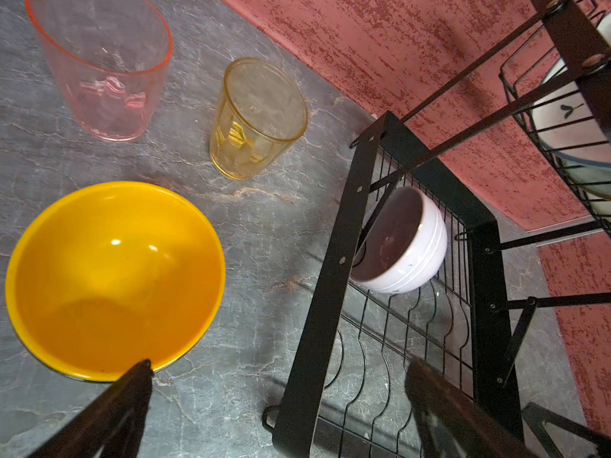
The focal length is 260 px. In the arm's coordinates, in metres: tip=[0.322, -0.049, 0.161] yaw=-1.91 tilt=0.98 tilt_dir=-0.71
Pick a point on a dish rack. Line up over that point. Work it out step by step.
Dish rack: at (344, 409)
Spot straight below the gripper: (189, 363)
Error right in the image: about 0.162 m
Error up in the image: about -0.045 m
Image right, in the arm's axes = (cos(yaw), sin(yaw)) = (cos(-1.91), sin(-1.91)) = (-0.333, -0.943)
Image up, in the arm's axes = (-sin(yaw), cos(yaw)) = (0.943, -0.333)
Move = error right * image right + error up * image up = 0.162 * (-0.333, -0.943) + (-0.045) * (0.943, -0.333) = (-0.096, -0.138) m
New position = tip + move = (0.322, -0.049) + (-0.096, -0.138) = (0.226, -0.187) m
Length of the move = sqrt((-0.096)^2 + (-0.138)^2) = 0.168 m
Already lined up (within 0.02 m)? 0.168 >= 0.02, so no
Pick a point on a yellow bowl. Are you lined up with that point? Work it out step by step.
Yellow bowl: at (117, 269)
Spot straight below the gripper: (189, 363)
Error right in the image: about -0.065 m
Error up in the image: about 0.062 m
Image right, in the arm's axes = (cos(yaw), sin(yaw)) = (cos(-1.91), sin(-1.91)) = (-0.333, -0.943)
Image up, in the arm's axes = (-sin(yaw), cos(yaw)) = (0.943, -0.333)
Move = error right * image right + error up * image up = -0.065 * (-0.333, -0.943) + 0.062 * (0.943, -0.333) = (0.080, 0.041) m
New position = tip + move = (0.322, -0.049) + (0.080, 0.041) = (0.402, -0.008) m
Length of the move = sqrt(0.080^2 + 0.041^2) = 0.090 m
Lined up (within 0.02 m)? 0.090 >= 0.02, so no
